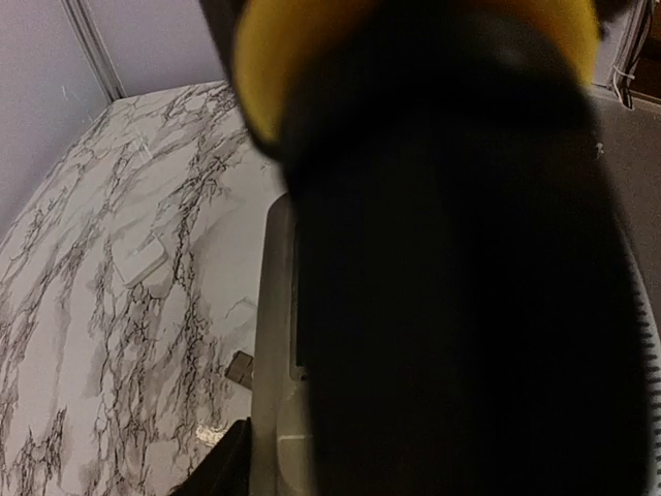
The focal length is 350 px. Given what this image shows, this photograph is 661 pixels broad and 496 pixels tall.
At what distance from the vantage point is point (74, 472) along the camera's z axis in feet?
0.635

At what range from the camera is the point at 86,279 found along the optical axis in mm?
312

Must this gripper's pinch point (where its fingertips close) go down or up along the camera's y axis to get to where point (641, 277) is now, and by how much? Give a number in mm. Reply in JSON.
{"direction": "up", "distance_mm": 32}

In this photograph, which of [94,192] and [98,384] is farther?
[94,192]

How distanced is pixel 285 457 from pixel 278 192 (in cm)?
30.1

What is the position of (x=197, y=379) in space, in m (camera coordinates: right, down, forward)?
(-0.106, 0.095, 0.242)

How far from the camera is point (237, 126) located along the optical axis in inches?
17.44

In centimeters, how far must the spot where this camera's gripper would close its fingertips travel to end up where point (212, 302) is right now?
21.7

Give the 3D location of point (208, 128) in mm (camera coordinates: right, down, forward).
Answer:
(-182, -179, 451)

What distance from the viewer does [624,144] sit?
1.187ft

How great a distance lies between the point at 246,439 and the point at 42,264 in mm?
429

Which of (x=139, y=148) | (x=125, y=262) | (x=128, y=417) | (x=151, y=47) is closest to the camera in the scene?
(x=128, y=417)

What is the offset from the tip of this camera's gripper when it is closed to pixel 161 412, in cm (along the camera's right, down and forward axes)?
(-13.6, 6.8, 13.4)

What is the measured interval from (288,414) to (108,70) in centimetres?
80.8

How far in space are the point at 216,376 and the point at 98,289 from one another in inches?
6.86

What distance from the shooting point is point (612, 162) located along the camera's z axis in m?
0.340

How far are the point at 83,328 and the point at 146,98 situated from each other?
487 millimetres

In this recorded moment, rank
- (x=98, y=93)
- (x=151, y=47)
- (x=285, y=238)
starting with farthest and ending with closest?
(x=98, y=93) > (x=151, y=47) > (x=285, y=238)

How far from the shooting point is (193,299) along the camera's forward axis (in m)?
0.285

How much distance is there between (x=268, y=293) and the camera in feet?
0.356

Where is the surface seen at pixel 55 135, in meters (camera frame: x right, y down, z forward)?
(-0.535, -0.227, 0.488)

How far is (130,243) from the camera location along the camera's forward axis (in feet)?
1.097

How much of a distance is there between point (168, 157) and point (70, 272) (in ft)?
0.648

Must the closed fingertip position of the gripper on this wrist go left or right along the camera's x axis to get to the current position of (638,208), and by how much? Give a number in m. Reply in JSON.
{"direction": "right", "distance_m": 0.345}

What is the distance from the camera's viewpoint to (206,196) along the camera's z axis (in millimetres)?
362

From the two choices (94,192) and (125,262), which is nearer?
(125,262)

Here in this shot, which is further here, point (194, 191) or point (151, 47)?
point (151, 47)
